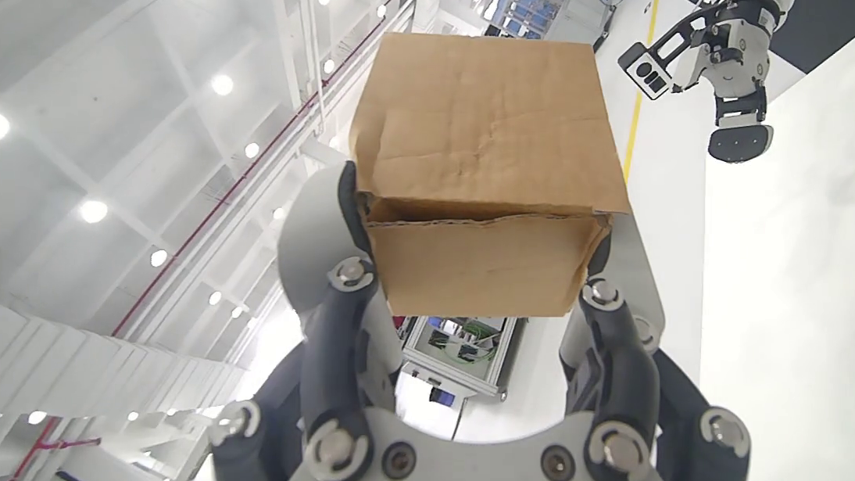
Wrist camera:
1. How wide is the carton from the gripper's point of view, in centimeters? A rough figure will do. Answer in JSON.
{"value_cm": 7}
